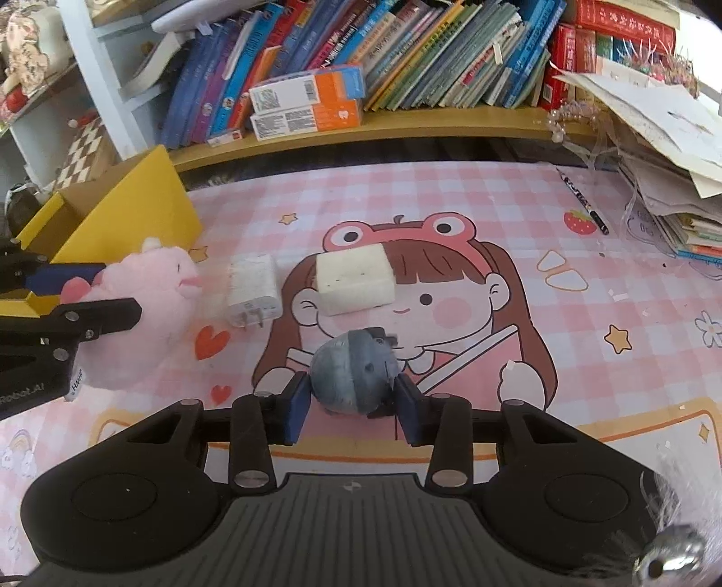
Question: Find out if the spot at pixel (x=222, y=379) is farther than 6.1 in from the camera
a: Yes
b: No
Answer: a

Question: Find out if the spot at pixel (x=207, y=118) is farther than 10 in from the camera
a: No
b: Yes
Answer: b

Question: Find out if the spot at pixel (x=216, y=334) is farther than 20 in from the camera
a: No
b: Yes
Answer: a

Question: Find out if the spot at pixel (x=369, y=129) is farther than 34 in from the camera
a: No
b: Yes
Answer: a

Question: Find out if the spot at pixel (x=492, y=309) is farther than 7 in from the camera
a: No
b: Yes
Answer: b

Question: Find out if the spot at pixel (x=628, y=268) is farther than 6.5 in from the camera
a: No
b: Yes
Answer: b

